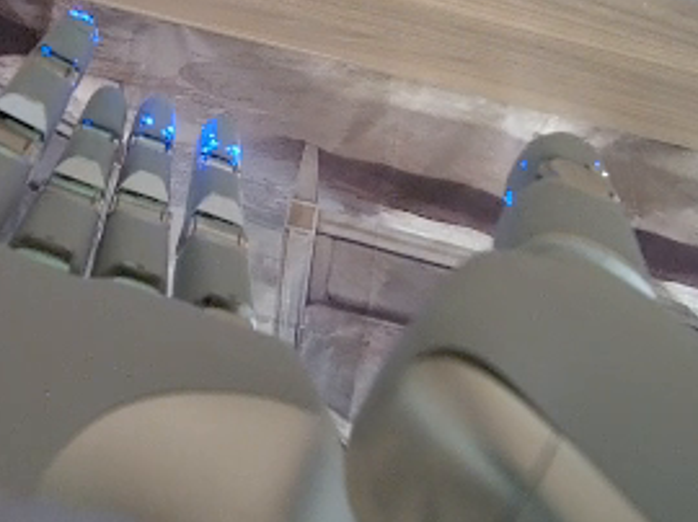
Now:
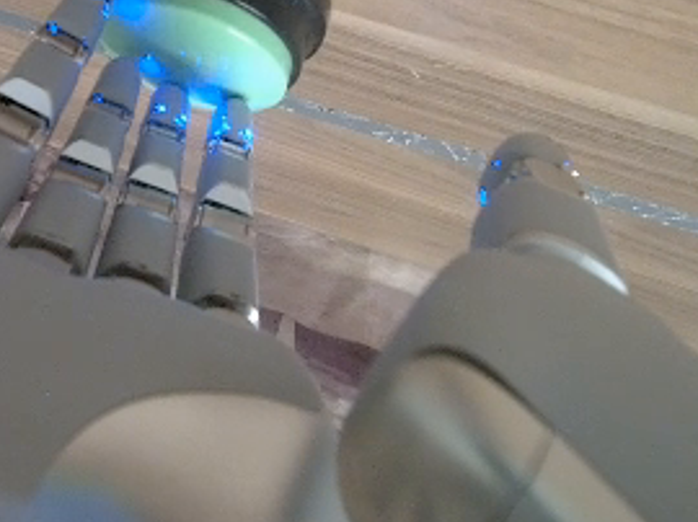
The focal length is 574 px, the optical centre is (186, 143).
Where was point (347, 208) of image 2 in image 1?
[370, 28]
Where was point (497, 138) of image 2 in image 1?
out of view
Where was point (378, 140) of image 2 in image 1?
out of view
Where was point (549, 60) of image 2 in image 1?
out of view
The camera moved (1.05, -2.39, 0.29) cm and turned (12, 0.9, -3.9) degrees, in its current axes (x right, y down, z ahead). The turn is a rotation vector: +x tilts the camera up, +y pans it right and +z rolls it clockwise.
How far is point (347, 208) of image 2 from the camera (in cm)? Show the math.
Same point in image 1: (370, 28)
Lens distortion: small, but non-square pixels can throw off triangulation
Estimated depth ≈ 42.6 cm
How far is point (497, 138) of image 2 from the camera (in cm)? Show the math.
Same point in image 1: out of view, so can't triangulate
Estimated depth ≈ 25.3 cm
